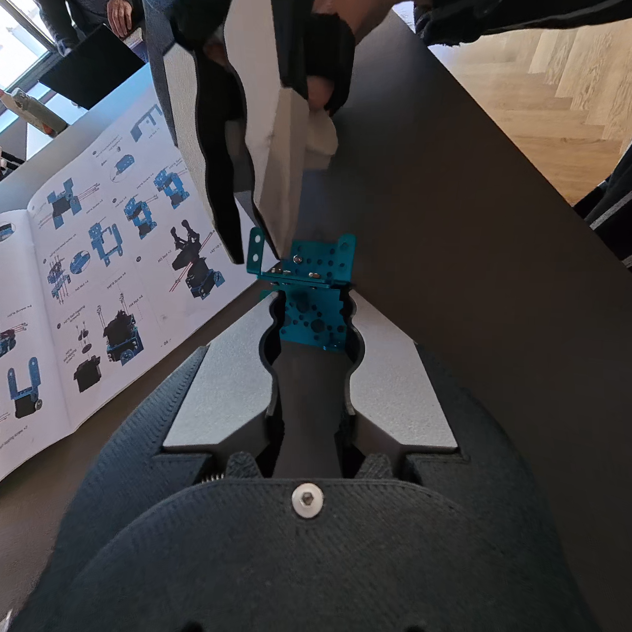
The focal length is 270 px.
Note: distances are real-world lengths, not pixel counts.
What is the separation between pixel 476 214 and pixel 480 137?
2.00 inches

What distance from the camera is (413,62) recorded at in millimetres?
184

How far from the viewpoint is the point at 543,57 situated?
1.16 m

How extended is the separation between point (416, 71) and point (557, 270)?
162 millimetres

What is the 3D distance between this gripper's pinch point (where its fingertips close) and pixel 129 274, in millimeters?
177

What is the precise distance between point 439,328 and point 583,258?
0.07 metres

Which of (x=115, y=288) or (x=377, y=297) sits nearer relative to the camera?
(x=377, y=297)

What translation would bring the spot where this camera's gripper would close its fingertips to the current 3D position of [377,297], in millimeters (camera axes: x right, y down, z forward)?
(36, 3, 1)

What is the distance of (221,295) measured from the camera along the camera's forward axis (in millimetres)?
190

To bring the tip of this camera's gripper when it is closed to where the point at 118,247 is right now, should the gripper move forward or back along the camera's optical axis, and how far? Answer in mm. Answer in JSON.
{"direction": "forward", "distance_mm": 87}

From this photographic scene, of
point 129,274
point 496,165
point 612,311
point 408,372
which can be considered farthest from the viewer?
point 129,274

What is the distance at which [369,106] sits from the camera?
0.615ft

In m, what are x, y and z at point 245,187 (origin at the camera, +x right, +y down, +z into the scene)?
(-0.041, -0.075, 0.155)

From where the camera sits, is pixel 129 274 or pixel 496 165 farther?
pixel 129 274

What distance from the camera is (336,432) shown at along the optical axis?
0.14 m

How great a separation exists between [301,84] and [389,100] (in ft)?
0.38

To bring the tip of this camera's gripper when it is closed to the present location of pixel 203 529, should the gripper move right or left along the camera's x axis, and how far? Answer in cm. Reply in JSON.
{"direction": "left", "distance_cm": 1.9}

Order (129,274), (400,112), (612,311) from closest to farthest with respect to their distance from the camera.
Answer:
(612,311), (400,112), (129,274)

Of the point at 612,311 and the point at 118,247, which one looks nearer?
the point at 612,311

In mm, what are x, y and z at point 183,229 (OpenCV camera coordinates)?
(-109, -71, 218)

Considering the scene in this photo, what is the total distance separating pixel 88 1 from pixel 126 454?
2035 mm

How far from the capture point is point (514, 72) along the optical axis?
3.882 ft

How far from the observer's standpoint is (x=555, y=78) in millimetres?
1119

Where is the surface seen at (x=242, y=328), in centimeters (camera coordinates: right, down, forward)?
(-2.8, 0.5, 10.2)

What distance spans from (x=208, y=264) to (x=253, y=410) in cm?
15.8

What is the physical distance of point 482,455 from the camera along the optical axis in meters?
0.06

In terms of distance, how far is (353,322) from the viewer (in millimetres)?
106
